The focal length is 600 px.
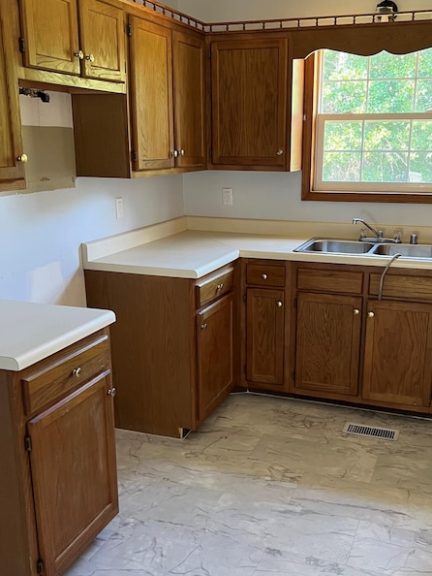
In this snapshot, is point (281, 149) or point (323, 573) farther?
point (281, 149)

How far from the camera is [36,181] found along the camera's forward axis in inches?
108

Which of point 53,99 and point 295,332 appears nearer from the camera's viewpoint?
point 53,99

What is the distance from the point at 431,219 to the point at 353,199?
49cm

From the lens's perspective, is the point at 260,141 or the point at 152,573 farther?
the point at 260,141

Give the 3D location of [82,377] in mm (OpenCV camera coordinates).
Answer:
(-459, 310, 2105)

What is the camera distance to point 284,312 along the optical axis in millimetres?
3440

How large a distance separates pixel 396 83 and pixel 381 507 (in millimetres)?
2449

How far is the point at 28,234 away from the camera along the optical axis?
107 inches

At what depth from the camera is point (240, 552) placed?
2.26 metres

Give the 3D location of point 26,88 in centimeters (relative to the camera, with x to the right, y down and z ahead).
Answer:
(-80, -84, 262)

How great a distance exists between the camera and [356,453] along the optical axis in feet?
9.73

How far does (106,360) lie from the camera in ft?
7.36

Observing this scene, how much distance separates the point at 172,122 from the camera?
3318 mm

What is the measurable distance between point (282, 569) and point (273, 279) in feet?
5.44

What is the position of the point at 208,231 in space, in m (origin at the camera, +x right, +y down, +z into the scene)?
(-0.05, -0.38, 4.12)

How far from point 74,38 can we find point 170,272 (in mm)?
1090

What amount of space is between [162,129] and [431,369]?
192 cm

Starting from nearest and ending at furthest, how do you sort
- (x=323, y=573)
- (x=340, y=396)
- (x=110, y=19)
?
1. (x=323, y=573)
2. (x=110, y=19)
3. (x=340, y=396)

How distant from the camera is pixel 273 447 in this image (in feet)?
9.97

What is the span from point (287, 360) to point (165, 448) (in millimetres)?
902

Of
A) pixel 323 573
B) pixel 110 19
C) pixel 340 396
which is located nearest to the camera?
pixel 323 573

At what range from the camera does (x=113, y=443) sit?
235 cm
